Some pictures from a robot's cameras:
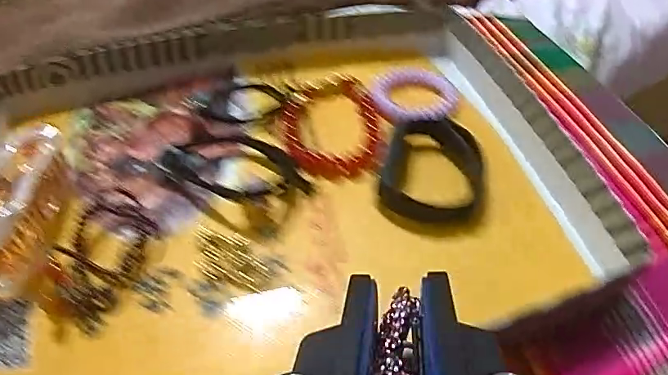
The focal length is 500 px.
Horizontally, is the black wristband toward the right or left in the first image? right
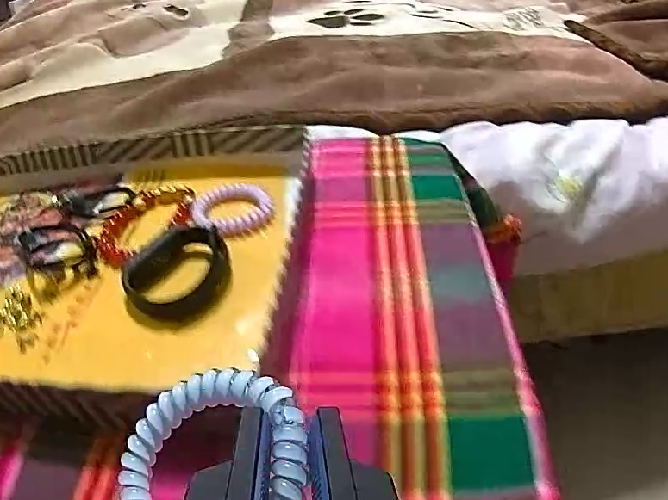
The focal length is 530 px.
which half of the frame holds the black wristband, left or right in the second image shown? left
